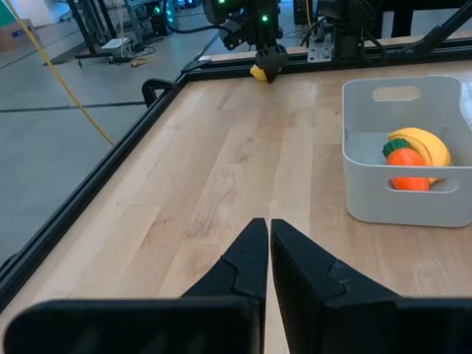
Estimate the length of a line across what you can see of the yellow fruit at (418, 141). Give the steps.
True size ≈ 6.8 cm
Endpoints: (399, 129), (449, 162)
Apparent size = √((449 − 399)² + (162 − 129)²) = 60 px
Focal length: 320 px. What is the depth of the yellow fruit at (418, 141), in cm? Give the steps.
Depth = focal length × true size / apparent size = 320 × 6.8 / 60 = 36.3 cm
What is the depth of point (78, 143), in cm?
270.5
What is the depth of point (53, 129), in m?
3.035
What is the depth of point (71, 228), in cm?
41.6
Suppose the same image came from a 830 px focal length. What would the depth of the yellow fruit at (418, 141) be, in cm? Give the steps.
Depth = focal length × true size / apparent size = 830 × 6.8 / 60 = 94.1 cm
